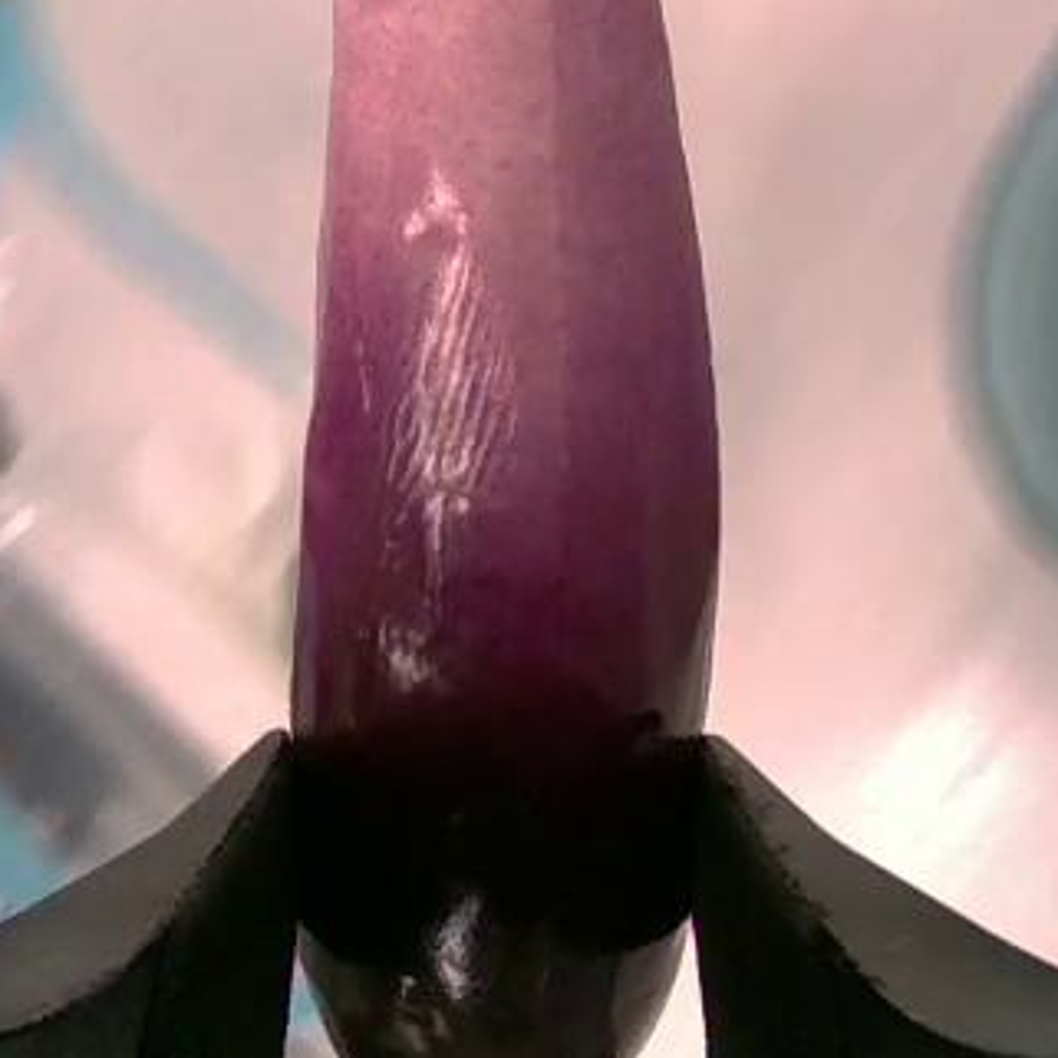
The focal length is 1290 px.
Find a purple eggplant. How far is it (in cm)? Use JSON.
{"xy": [509, 519], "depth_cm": 12.1}
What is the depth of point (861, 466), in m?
0.374
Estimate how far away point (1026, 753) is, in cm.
35.5
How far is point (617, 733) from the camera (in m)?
0.129
